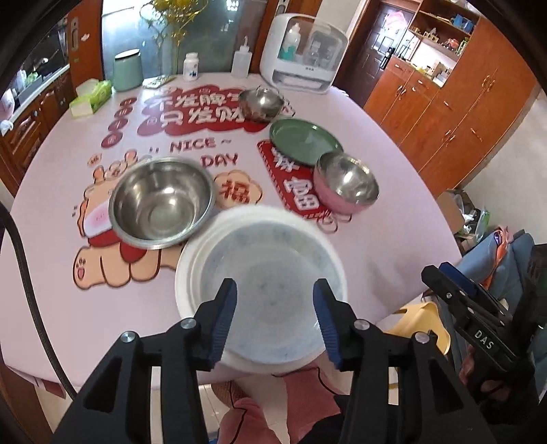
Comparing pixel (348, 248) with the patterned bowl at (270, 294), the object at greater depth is pixel (348, 248).
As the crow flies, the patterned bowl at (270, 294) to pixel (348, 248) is 157 millimetres.
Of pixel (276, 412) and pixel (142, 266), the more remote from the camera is pixel (276, 412).
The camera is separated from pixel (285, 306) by 262 millimetres.
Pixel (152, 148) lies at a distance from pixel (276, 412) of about 1121 millimetres.
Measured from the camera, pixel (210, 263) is 257 millimetres away.
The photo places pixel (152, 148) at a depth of 348 millimetres.
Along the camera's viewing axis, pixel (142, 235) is 254 millimetres out.
